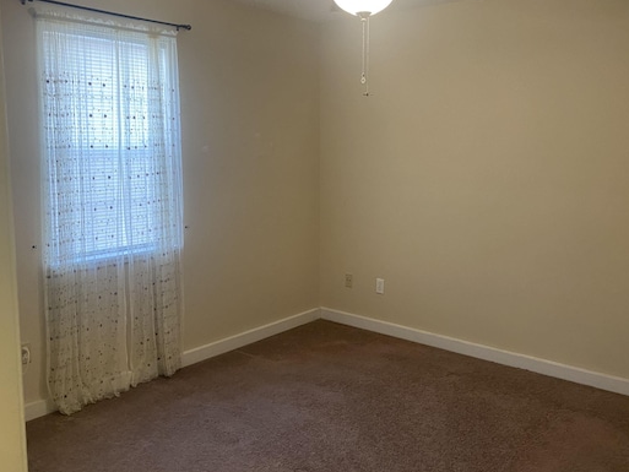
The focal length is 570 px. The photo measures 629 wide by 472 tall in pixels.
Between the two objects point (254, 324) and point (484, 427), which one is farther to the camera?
point (254, 324)

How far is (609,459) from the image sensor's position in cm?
267

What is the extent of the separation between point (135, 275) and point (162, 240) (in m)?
0.26

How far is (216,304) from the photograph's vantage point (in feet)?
13.3

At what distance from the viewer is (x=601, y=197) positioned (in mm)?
3299

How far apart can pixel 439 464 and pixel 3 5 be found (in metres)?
3.08

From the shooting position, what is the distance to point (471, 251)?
3905mm

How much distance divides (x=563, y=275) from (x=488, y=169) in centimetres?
83

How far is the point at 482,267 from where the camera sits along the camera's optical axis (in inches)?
152

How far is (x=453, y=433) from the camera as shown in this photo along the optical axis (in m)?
2.94

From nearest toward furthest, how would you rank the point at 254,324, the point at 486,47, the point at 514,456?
1. the point at 514,456
2. the point at 486,47
3. the point at 254,324

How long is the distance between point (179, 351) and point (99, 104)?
1.62 m

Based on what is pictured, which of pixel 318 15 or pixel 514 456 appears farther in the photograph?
pixel 318 15

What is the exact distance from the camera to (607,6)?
315 cm

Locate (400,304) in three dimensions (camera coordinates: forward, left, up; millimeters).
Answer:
(4363, -662, -527)

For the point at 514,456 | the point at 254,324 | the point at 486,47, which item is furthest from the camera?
the point at 254,324

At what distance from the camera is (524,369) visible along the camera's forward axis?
12.2 feet

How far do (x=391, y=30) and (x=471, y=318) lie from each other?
2157mm

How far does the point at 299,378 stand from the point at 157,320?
97 centimetres

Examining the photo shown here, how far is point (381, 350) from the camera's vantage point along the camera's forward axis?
13.6ft

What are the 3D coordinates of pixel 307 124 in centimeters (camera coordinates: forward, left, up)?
(455, 6, 90)

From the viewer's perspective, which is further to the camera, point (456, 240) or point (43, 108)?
point (456, 240)

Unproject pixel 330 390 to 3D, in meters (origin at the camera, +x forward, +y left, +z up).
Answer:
(3.48, -0.10, -0.94)
